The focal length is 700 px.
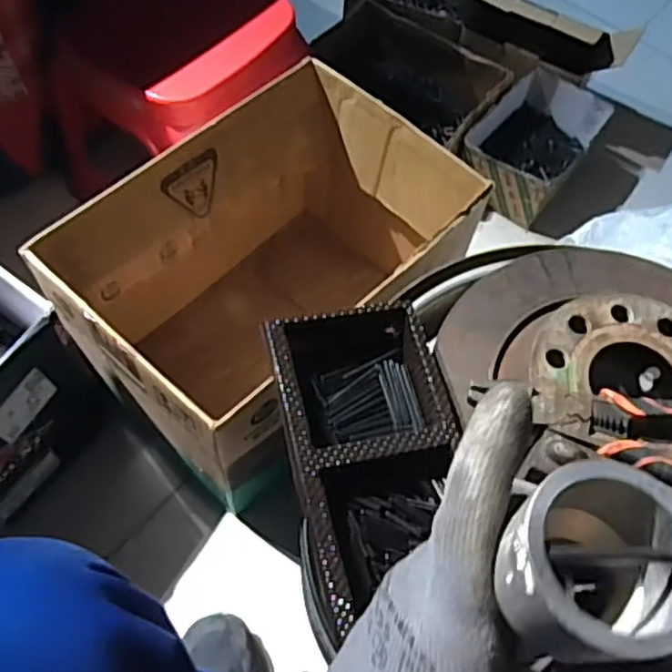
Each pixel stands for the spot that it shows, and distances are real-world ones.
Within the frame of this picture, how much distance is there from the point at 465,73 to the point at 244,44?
40.7 centimetres

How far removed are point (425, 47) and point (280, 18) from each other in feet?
1.066

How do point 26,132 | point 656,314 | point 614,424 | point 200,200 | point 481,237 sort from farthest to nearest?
point 481,237 > point 26,132 > point 200,200 > point 656,314 > point 614,424

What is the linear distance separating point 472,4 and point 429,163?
425 mm

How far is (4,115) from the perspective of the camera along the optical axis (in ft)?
2.825

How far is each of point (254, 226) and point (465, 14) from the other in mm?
491

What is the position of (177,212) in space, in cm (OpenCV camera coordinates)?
(-17.0, -13.2, 74.6)

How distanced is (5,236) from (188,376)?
28.8 cm

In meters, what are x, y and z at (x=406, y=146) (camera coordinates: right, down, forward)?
(0.077, -0.206, 0.756)

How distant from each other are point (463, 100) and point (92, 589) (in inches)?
36.96

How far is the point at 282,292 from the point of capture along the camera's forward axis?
94.2cm

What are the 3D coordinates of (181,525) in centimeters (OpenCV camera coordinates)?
(-17.7, 21.7, 79.8)

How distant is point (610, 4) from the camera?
1.497 metres

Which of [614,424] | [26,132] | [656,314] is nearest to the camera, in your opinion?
[614,424]

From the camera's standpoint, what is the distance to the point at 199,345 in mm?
879

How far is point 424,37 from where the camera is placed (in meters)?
1.034

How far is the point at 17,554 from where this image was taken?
12.88 inches

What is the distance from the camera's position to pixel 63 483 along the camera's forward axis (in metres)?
0.786

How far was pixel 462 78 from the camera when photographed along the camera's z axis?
105.3cm

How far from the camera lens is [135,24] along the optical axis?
83.2 centimetres

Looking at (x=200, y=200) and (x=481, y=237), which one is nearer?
(x=200, y=200)

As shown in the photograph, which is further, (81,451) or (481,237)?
(481,237)
